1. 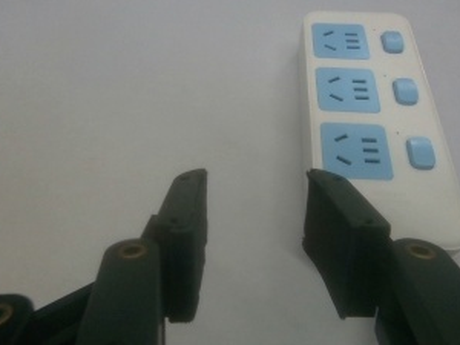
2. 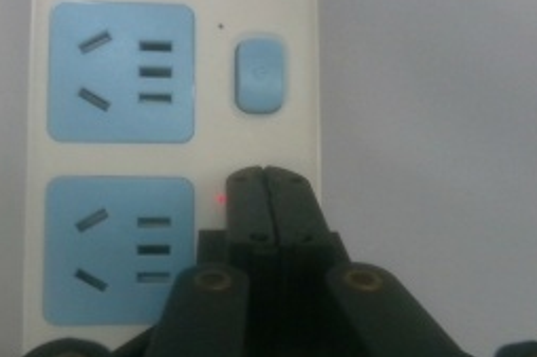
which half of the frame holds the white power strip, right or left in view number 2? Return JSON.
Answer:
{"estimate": "left"}
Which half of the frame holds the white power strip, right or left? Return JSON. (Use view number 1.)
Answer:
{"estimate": "right"}
